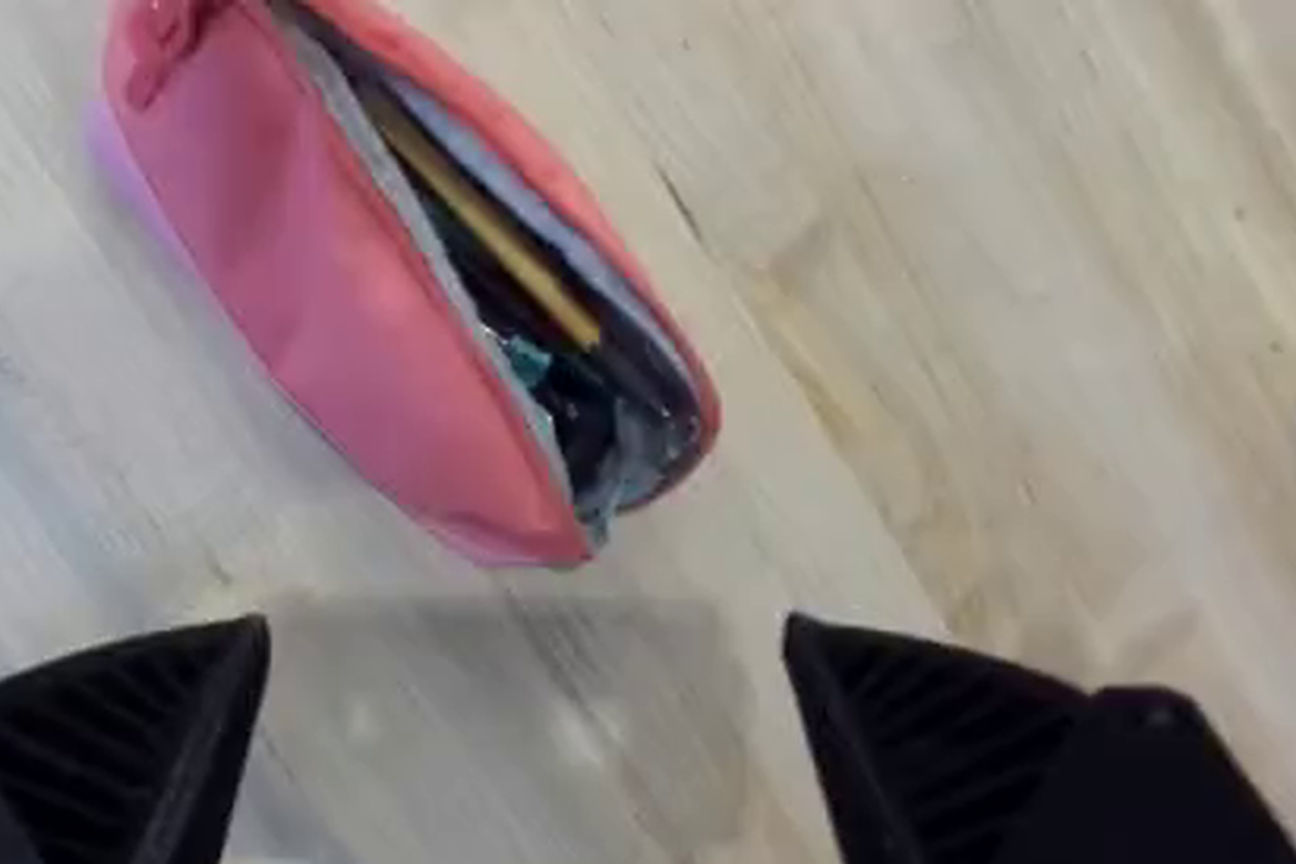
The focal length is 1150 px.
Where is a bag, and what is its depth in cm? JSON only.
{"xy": [389, 231], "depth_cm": 32.8}
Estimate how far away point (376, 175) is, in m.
0.328
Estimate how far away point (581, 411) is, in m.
0.383
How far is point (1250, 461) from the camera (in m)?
0.457
